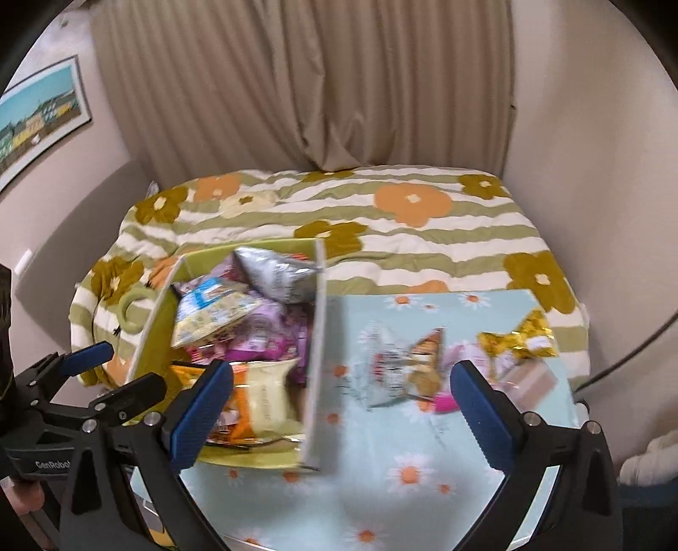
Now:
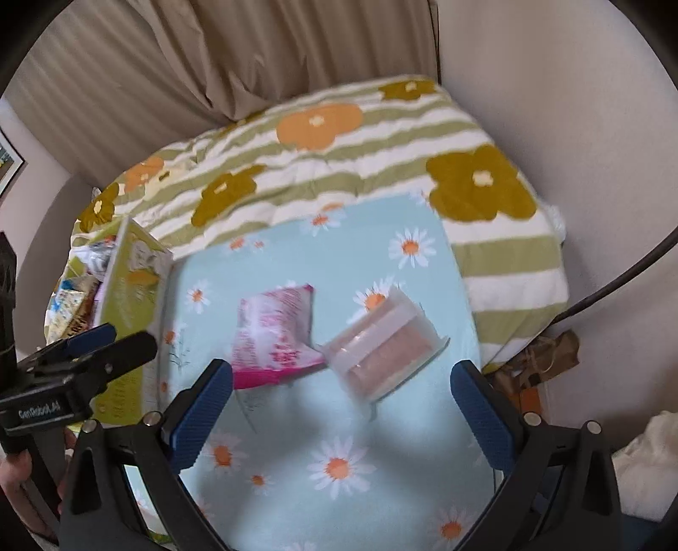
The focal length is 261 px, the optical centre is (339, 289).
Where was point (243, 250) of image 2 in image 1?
[413, 307]
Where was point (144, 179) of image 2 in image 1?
[217, 194]
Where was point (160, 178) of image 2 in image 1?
[240, 201]
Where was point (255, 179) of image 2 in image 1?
[360, 238]
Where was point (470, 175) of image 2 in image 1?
[534, 274]
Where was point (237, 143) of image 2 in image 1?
[332, 194]
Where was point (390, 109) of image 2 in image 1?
[473, 203]
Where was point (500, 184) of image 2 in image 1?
[554, 285]
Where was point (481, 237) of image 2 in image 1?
hidden
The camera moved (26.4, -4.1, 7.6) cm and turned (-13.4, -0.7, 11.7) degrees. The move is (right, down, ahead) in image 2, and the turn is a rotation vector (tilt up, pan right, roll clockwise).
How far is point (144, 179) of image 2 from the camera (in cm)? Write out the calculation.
Match in image 1: (217, 194)
Lens distortion: too large to triangulate
Depth by eye ≈ 91.6 cm
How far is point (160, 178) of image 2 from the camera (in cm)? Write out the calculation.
Match in image 1: (240, 201)
Lens distortion: too large to triangulate
Depth by eye ≈ 85.1 cm
